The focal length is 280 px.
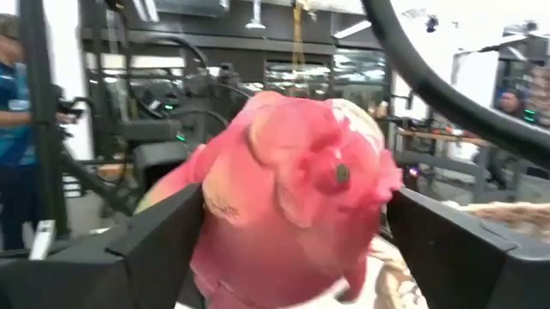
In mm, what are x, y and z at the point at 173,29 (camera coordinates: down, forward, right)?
(-1635, 3702, -1327)

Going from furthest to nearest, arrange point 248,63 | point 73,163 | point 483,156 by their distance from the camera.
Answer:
point 248,63
point 483,156
point 73,163

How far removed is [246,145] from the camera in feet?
0.327

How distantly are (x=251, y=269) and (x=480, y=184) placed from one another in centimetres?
354.7

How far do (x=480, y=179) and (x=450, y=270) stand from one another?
3532 millimetres

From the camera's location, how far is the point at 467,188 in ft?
10.200

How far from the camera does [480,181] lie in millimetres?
2897

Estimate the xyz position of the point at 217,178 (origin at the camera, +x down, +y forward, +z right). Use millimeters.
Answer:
(9, 99, -19)

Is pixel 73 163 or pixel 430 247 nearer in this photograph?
pixel 430 247

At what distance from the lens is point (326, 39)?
4.545 m

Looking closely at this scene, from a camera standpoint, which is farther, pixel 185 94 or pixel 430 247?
pixel 185 94

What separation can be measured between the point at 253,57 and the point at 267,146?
4.330 m

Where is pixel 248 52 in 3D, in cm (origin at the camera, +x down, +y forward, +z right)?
(-147.7, 413.5, -36.4)

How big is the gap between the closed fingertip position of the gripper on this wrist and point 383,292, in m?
0.156

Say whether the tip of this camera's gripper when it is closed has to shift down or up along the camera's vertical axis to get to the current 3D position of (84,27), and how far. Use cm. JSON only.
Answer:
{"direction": "up", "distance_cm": 137.6}

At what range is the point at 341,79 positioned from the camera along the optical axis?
4758 millimetres

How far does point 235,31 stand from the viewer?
3983mm

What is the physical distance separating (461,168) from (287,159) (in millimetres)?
3584

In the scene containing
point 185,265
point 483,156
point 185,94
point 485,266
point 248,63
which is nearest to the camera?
point 485,266

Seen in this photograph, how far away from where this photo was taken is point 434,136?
3161 mm

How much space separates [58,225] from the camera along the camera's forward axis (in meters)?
0.553

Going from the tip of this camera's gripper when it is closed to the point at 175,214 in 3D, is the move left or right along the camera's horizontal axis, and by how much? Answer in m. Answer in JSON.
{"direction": "left", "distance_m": 0.039}

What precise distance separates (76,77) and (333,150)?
3.674 metres

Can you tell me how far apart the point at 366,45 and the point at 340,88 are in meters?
0.858

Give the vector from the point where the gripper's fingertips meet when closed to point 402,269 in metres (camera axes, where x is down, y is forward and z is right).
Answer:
(0.073, 0.108, 0.090)

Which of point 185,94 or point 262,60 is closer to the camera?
point 185,94

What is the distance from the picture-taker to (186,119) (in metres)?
0.408
